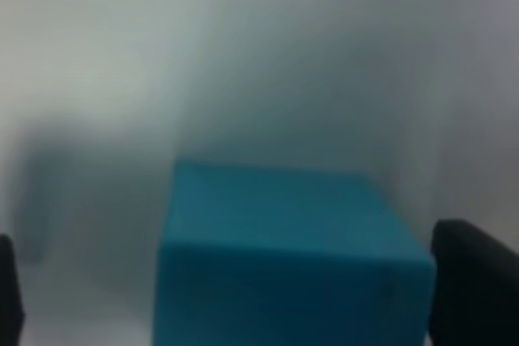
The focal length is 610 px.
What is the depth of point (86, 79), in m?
0.122
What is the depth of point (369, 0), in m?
0.118
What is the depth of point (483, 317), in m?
0.101
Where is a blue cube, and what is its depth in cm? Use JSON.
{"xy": [297, 256], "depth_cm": 8.2}
